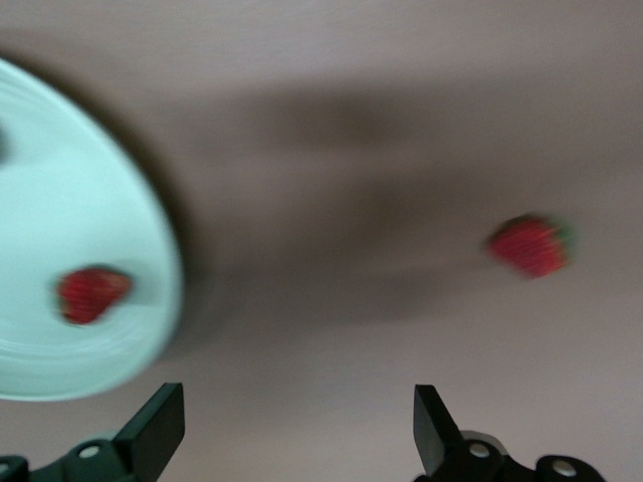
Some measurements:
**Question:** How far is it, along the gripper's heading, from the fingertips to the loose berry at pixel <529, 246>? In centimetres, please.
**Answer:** About 4.7 centimetres, forward only.

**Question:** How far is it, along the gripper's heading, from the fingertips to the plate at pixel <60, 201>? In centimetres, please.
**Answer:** About 4.2 centimetres, forward only.

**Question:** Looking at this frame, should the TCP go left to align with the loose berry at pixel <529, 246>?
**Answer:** no

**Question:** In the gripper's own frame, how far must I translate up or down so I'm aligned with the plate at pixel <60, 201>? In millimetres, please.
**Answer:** The up/down offset of the plate at pixel <60, 201> from the tool axis, in the end effector's frame, is 82 millimetres up.

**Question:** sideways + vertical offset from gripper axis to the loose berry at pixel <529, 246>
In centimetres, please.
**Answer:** Move the gripper 11.9 centimetres to the right and 5.8 centimetres up.

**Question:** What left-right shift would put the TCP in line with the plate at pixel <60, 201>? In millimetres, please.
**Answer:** 126 millimetres to the left.

